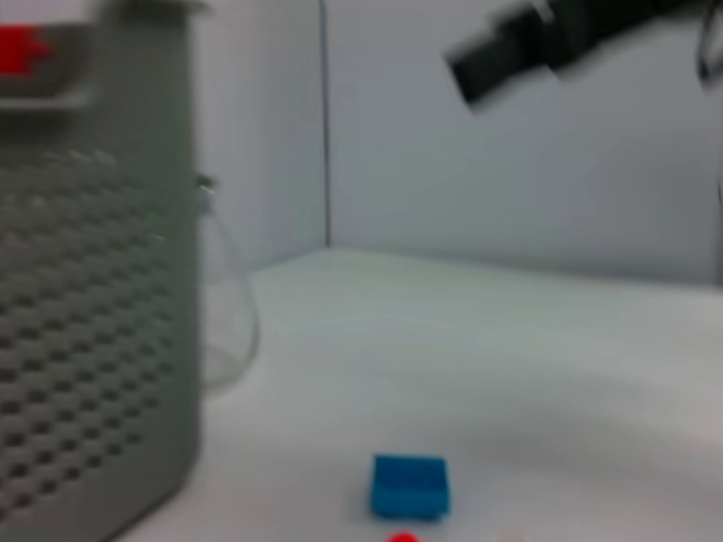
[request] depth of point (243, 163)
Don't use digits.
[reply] Twenty-eight inches
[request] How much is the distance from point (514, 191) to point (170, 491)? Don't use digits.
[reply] Twenty-one inches
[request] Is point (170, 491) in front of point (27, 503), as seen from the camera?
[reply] No
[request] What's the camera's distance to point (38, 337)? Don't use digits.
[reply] Nine inches
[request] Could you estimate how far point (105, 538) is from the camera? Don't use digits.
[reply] Eleven inches
